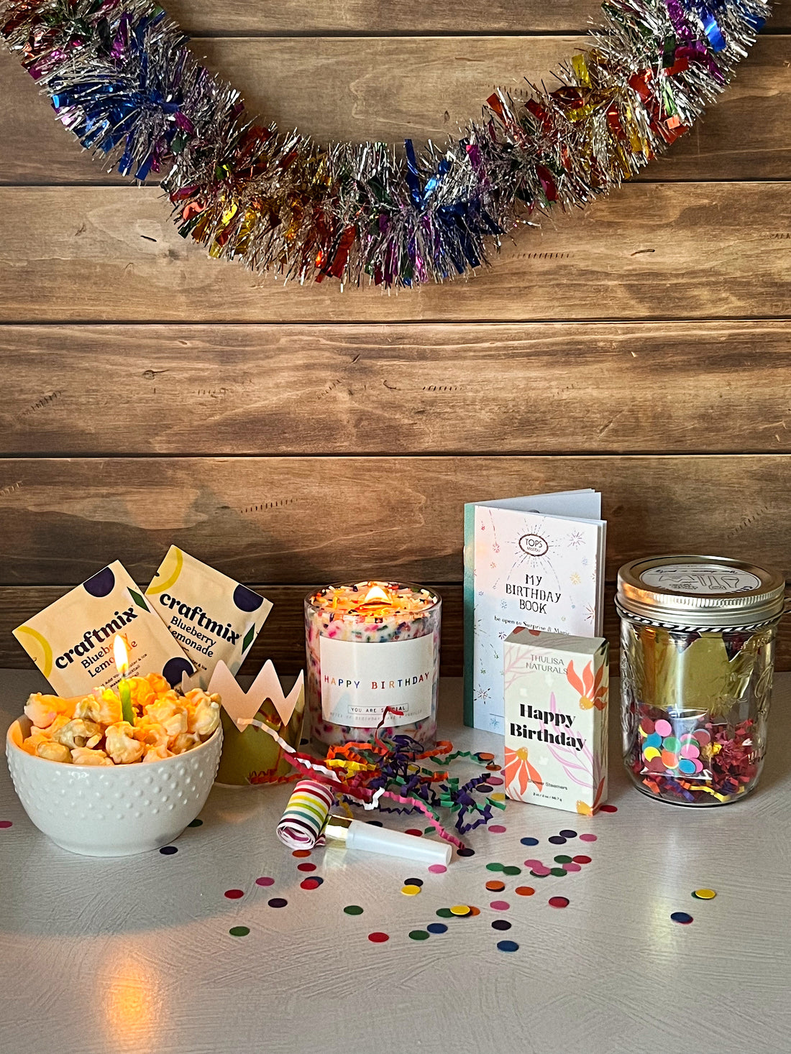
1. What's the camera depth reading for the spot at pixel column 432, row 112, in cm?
In this image, the depth of the spot at pixel column 432, row 112 is roughly 102.9 centimeters.
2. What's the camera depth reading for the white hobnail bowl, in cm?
In this image, the depth of the white hobnail bowl is roughly 83.3 centimeters.
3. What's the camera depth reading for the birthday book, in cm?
In this image, the depth of the birthday book is roughly 99.2 centimeters.
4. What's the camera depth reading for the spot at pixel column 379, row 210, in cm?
In this image, the depth of the spot at pixel column 379, row 210 is roughly 99.9 centimeters.
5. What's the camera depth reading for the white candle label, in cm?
In this image, the depth of the white candle label is roughly 95.4 centimeters.
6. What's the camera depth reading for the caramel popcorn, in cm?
In this image, the depth of the caramel popcorn is roughly 84.2 centimeters.
